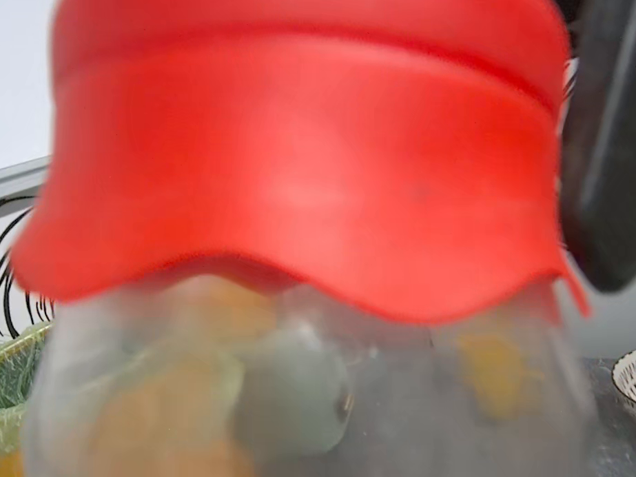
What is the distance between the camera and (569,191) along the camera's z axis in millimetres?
62

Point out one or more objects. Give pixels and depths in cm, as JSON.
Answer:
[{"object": "slimmer jar", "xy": [304, 460], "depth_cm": 6.1}]

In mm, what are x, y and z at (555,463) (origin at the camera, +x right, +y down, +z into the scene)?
(43, 38, 79)

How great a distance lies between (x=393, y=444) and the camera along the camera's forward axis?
0.202 ft

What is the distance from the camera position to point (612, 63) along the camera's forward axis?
6.2cm

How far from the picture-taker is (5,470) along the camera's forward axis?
30.4cm

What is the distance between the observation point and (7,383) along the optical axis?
1.353 ft

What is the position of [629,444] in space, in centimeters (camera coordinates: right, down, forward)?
(31.9, 19.8, 45.1)

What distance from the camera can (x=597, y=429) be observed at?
1.577 feet

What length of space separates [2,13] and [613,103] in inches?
30.34

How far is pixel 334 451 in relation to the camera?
0.200ft

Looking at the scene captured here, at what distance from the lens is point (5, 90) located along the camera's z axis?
2.056 ft

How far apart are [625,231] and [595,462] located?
1.620 ft

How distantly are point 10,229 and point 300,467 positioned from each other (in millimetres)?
682
